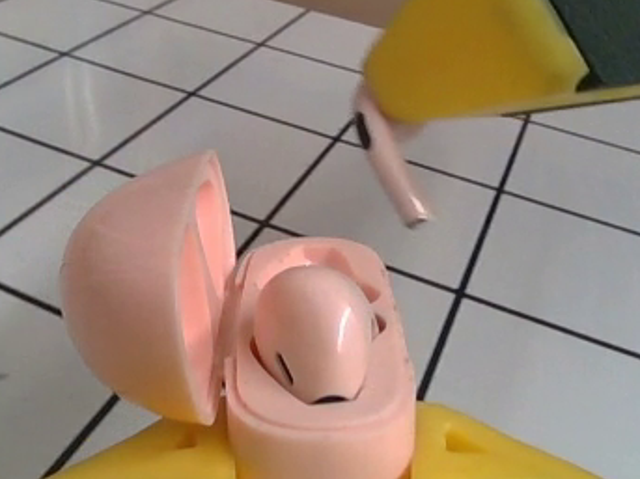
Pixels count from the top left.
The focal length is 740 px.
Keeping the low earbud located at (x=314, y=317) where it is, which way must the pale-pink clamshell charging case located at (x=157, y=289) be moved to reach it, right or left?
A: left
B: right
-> B
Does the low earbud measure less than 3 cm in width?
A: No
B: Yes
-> B
